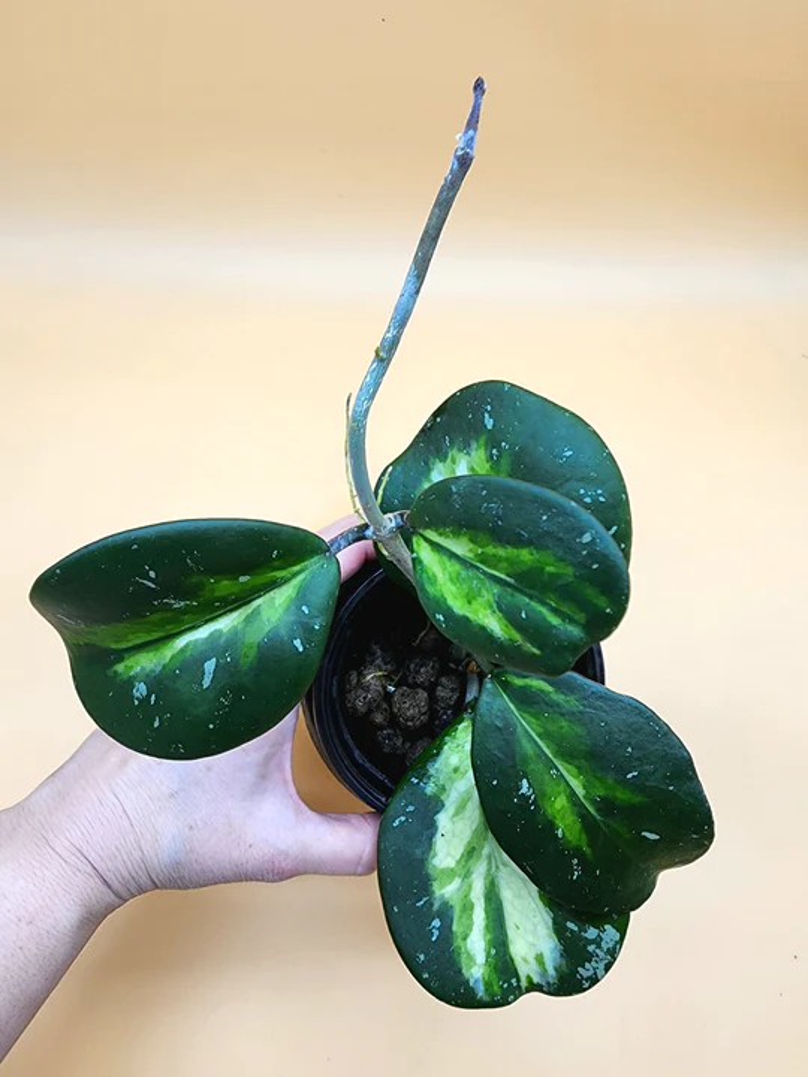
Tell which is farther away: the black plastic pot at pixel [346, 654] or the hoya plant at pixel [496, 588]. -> The black plastic pot lies farther out.
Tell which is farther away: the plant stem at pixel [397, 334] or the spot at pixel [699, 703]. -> The spot at pixel [699, 703] lies farther out.
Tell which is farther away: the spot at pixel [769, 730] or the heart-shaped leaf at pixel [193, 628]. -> The spot at pixel [769, 730] lies farther out.
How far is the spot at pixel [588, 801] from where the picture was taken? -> Estimated at 41.5 cm.
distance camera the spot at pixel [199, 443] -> 65.8 cm.
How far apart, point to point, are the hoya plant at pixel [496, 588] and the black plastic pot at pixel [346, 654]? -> Estimated: 13.8 cm.
